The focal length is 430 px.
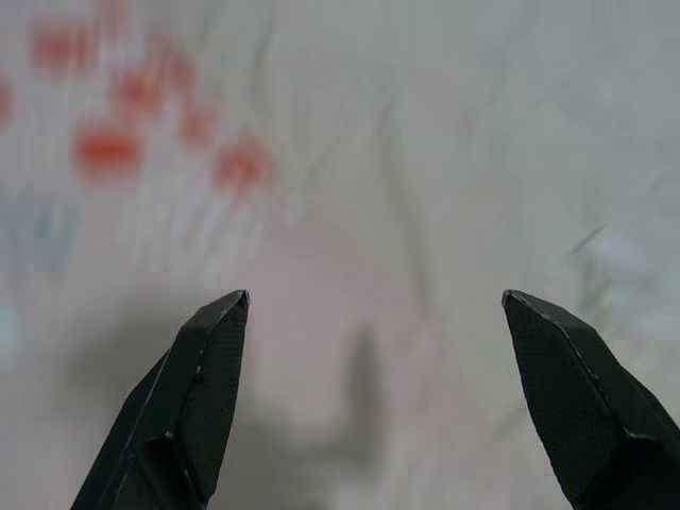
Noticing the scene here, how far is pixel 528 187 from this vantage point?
0.364 metres

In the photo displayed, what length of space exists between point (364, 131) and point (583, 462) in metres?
0.346

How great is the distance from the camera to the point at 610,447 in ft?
0.226

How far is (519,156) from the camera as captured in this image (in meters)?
0.377

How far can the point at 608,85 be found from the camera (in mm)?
412

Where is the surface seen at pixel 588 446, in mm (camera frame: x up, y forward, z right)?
(-35, 75, 43)

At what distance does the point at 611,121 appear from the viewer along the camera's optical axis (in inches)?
15.50

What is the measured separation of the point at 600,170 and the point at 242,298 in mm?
369

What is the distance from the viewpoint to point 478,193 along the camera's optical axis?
14.25 inches

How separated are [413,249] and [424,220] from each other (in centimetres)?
2.8

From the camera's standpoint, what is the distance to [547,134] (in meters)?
0.387

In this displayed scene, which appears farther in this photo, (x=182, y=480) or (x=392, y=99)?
(x=392, y=99)

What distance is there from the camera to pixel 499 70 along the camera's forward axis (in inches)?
16.49

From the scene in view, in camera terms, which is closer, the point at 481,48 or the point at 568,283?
the point at 568,283

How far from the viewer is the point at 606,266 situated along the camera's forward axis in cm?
33.2

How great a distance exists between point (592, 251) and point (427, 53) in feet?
0.797

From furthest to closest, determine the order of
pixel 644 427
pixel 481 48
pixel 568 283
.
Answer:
pixel 481 48 > pixel 568 283 > pixel 644 427

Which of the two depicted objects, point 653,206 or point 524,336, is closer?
point 524,336

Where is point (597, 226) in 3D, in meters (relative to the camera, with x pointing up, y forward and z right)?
(0.017, 0.346, 0.207)

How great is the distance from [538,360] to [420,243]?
25.1 cm

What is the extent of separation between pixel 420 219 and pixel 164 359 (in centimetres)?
29.4

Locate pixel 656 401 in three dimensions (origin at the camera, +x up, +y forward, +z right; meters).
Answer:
(-0.026, 0.072, 0.053)

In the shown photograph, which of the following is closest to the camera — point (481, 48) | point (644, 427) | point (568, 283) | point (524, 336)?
point (644, 427)
